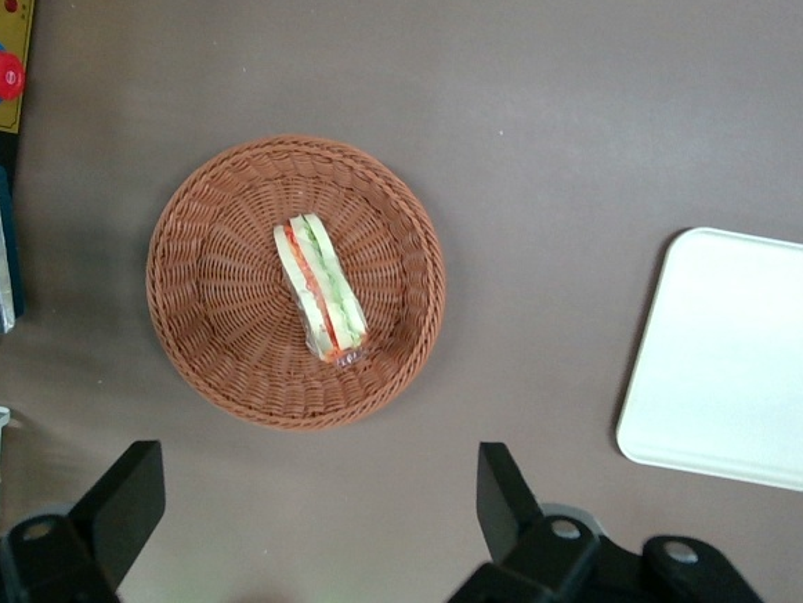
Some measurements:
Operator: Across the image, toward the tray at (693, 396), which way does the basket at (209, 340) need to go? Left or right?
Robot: right
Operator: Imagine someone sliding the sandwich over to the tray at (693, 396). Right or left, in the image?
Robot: right
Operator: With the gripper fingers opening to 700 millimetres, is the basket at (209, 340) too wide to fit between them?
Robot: no
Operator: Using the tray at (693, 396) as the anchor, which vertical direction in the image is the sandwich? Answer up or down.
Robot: up
